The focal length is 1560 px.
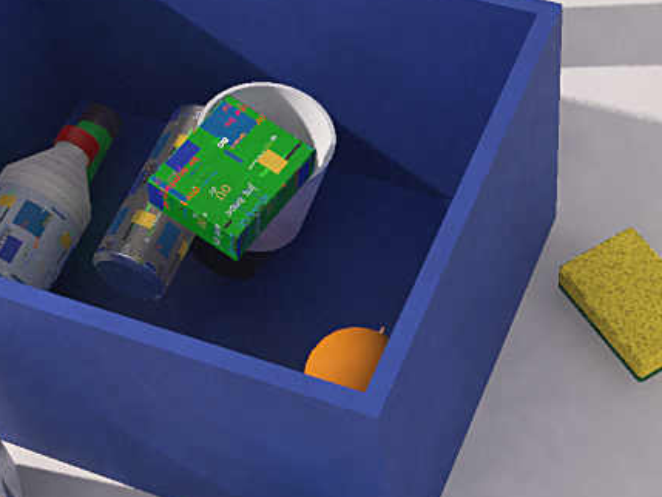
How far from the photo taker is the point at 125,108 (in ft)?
4.001

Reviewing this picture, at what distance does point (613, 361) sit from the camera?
105.7 centimetres

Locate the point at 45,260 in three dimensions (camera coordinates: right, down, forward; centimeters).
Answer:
(-18.8, 0.8, 102.5)

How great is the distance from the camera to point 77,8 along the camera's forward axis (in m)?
1.134

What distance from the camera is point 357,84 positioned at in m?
1.075

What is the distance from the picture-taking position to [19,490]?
103.9 cm

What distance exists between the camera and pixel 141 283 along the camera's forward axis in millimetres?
1028

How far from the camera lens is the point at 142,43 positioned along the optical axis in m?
1.138

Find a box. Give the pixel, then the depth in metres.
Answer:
(232, 176), 0.946 metres

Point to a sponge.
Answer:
(636, 304)

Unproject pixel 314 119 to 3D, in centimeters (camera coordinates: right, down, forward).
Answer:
(-1.1, -8.5, 102.8)

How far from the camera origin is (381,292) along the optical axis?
110.4 centimetres
